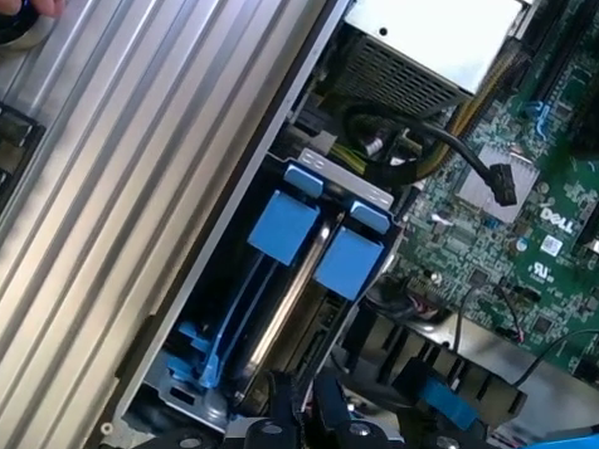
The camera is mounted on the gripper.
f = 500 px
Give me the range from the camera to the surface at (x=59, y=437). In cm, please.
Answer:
36.5cm or so.
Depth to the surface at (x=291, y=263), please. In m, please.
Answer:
The depth is 0.224m.
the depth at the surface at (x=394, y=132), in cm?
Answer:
Estimated at 35.2cm.
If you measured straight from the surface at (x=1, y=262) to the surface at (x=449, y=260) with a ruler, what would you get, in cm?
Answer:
Roughly 32.8cm.
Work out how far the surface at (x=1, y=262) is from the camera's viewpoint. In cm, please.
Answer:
Looks like 35.2cm.
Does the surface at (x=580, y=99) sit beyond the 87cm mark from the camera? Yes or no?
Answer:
no
